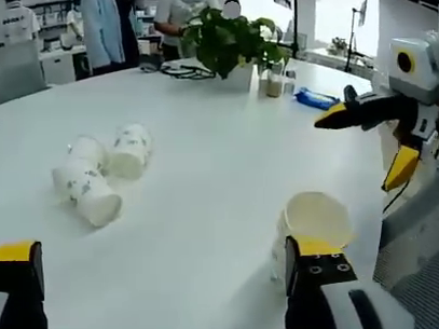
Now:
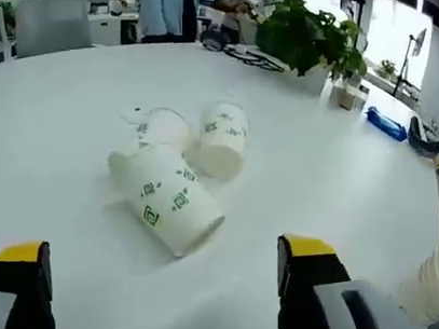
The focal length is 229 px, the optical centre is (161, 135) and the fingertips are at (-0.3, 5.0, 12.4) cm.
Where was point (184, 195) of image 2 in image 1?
[88, 185]
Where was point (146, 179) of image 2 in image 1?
[67, 179]
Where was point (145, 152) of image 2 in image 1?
[66, 165]
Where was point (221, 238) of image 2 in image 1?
[127, 215]
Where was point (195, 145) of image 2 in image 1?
[107, 156]
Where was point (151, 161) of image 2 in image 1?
[69, 169]
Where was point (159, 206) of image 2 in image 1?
[75, 194]
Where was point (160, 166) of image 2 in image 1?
[74, 171]
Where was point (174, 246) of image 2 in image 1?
[93, 221]
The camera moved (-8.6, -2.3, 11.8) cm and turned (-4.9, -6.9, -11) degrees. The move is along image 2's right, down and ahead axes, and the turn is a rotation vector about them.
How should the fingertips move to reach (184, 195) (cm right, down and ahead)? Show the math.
Match in image 1: (88, 185)
Lens distortion: too large to triangulate
Depth ≈ 17.2 cm
Right of the camera = (x - centre x) * depth / focal length = (184 - 161) * 17.2 / 229 = 1.7 cm
Down from the camera = (y - centre y) * depth / focal length = (195 - 135) * 17.2 / 229 = 4.5 cm
Offset = (right, down, depth) - fingertips = (1.7, 4.5, 17.2) - (-0.3, 5.0, 12.4) = (2.0, -0.5, 4.8) cm
Between the fingers? no
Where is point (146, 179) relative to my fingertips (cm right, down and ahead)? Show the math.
Match in image 1: (67, 179)
Lens distortion: too large to triangulate
Depth ≈ 18.4 cm
Right of the camera = (x - centre x) * depth / focal length = (146 - 161) * 18.4 / 229 = -1.2 cm
Down from the camera = (y - centre y) * depth / focal length = (179 - 135) * 18.4 / 229 = 3.5 cm
Offset = (right, down, depth) - fingertips = (-1.2, 3.5, 18.4) - (-0.3, 5.0, 12.4) = (-0.9, -1.5, 6.0) cm
Between the fingers? no
